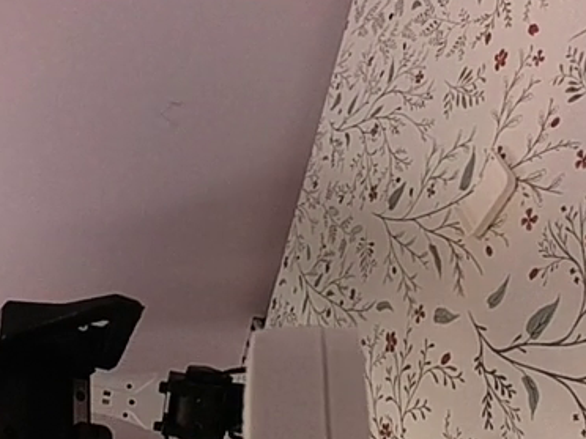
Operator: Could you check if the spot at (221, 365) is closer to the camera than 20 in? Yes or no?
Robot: no
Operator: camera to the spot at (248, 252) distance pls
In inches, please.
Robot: 32.4 in
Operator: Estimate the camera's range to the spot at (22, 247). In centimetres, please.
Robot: 72.9 cm
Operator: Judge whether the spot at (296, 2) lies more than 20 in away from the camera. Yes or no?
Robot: yes
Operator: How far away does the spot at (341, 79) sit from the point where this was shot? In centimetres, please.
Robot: 71.0 cm
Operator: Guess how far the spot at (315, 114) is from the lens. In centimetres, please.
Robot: 81.0 cm
